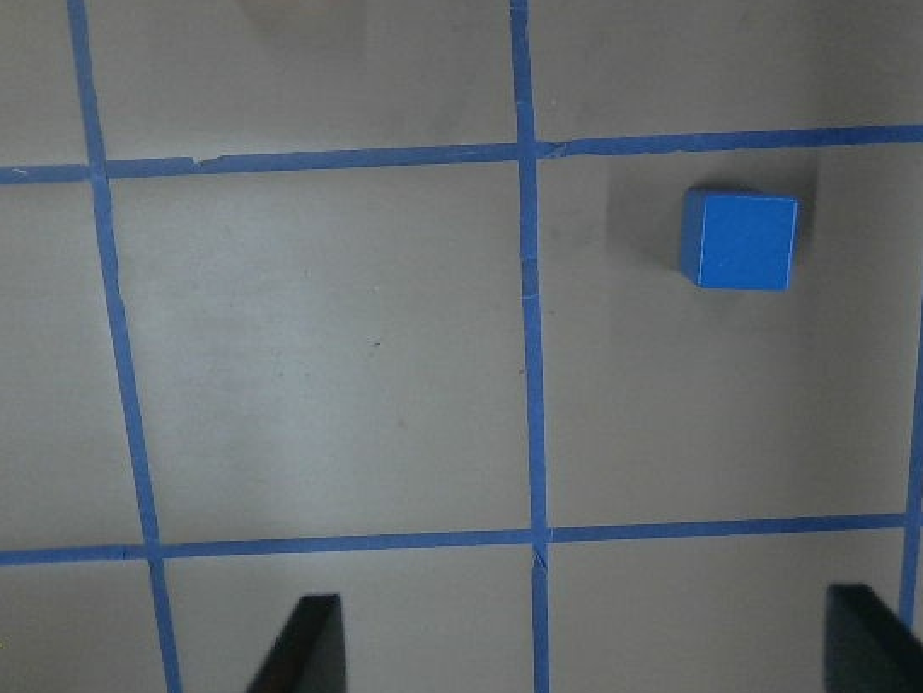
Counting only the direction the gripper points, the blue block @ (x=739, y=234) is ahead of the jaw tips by twenty-six centimetres.
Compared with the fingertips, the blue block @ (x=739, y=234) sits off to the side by ten centimetres to the right.
